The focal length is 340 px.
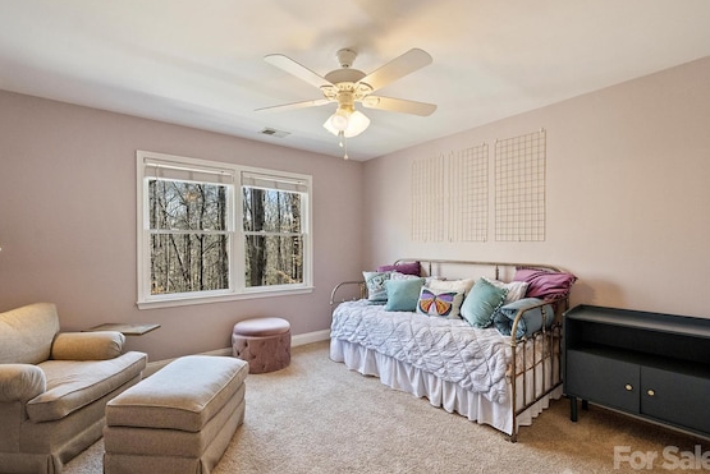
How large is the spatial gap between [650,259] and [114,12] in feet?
12.6

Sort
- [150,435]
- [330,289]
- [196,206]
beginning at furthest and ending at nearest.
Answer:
[330,289] > [196,206] > [150,435]

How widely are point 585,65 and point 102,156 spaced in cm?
399

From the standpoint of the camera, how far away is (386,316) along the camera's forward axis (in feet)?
10.8

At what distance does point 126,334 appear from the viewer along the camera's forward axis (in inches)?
109

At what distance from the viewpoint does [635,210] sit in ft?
9.04

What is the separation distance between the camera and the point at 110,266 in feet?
10.1

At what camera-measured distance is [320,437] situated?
229cm

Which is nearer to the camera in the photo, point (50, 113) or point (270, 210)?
point (50, 113)

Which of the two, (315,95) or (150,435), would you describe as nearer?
(150,435)

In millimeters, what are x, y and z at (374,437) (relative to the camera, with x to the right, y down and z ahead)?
(125, 1371, 2315)

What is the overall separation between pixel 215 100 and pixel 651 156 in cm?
345

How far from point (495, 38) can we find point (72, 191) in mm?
3519

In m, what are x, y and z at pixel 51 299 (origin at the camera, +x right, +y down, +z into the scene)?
(-2.61, 0.54, 2.80)

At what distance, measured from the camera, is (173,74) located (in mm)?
2515

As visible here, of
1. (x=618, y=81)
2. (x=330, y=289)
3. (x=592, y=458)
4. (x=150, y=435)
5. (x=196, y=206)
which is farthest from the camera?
(x=330, y=289)

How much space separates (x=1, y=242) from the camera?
2.61 m

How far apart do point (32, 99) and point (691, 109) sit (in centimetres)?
501

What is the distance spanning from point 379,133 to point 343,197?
4.12ft

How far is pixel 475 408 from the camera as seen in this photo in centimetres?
256

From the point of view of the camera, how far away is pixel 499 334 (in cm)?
262

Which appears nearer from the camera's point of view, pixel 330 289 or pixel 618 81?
pixel 618 81

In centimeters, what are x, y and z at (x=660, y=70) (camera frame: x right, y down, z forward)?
(218, -119, 264)
